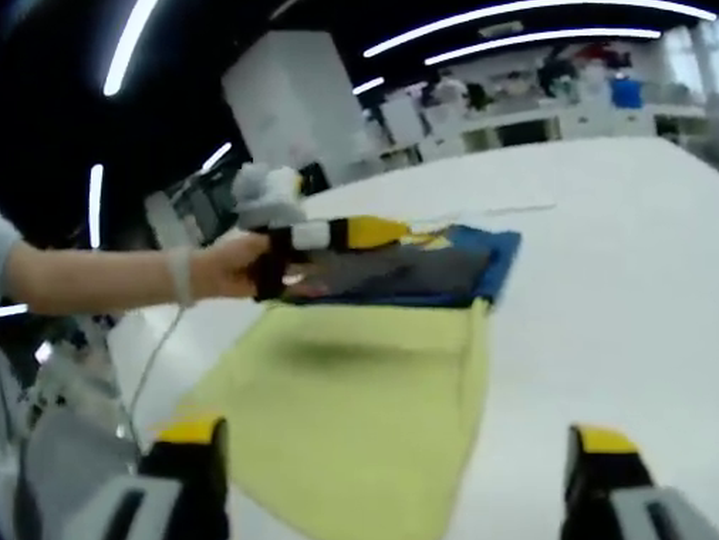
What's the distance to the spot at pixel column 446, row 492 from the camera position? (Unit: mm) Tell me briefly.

About 140 millimetres.

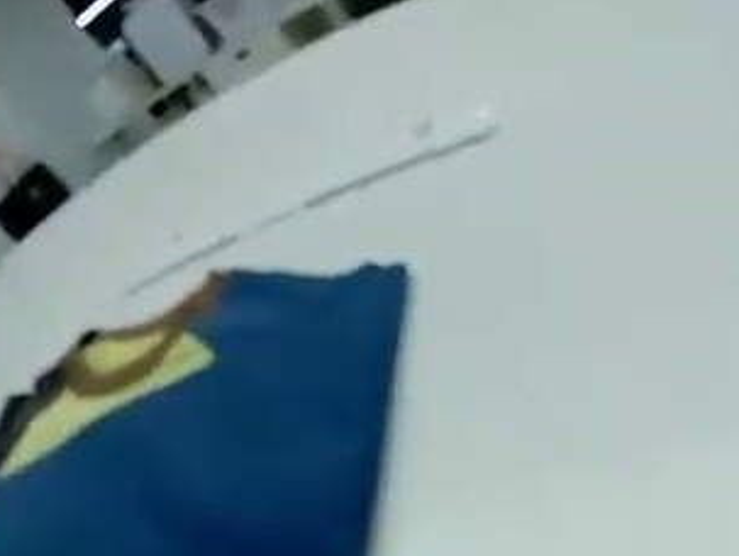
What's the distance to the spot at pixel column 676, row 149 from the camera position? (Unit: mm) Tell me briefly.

About 190 millimetres.

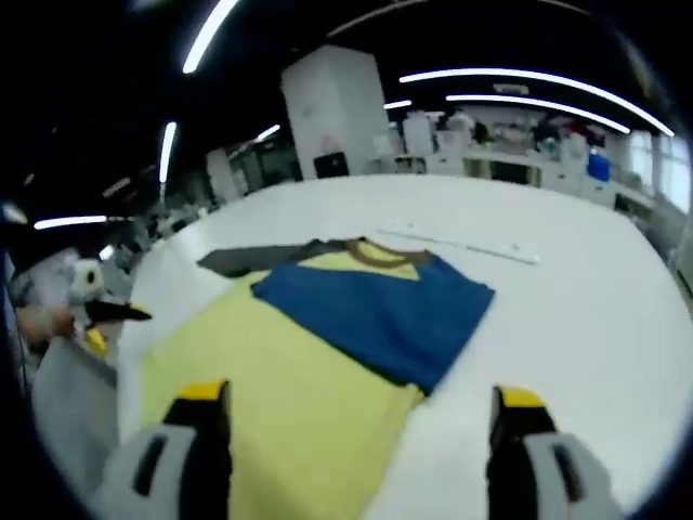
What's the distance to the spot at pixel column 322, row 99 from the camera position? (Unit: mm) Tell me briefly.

About 2242 millimetres.

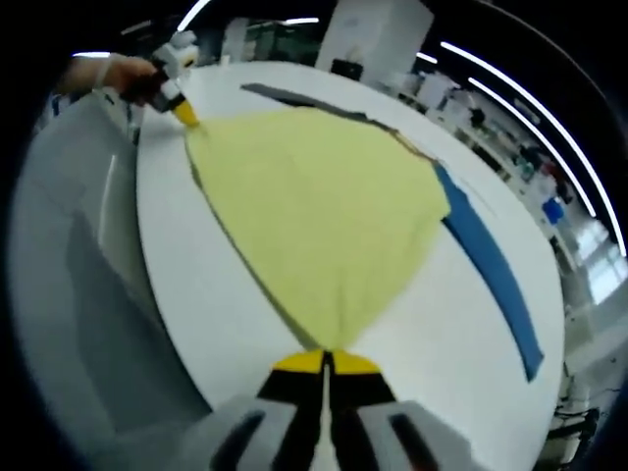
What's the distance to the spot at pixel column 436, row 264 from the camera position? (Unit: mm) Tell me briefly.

About 196 millimetres.

